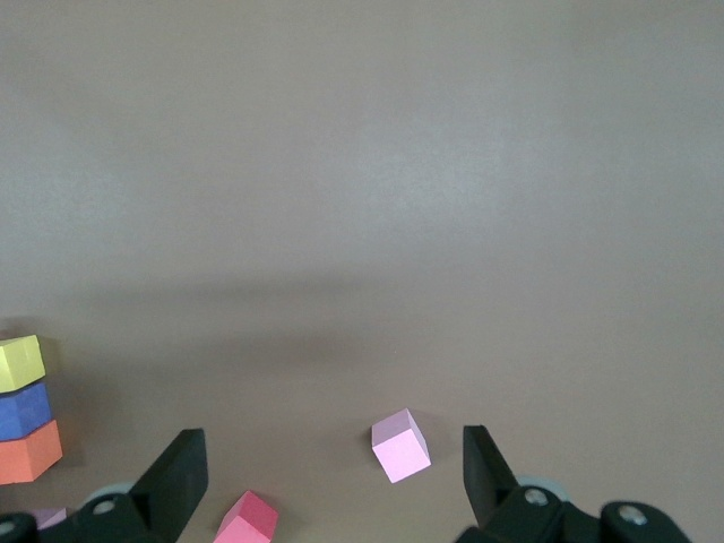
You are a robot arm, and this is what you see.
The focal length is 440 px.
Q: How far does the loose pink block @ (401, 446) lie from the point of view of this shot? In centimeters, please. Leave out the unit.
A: 58.5
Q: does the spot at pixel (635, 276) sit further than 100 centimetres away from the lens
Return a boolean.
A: false
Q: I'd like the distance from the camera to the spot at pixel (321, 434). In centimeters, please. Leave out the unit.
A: 64.6
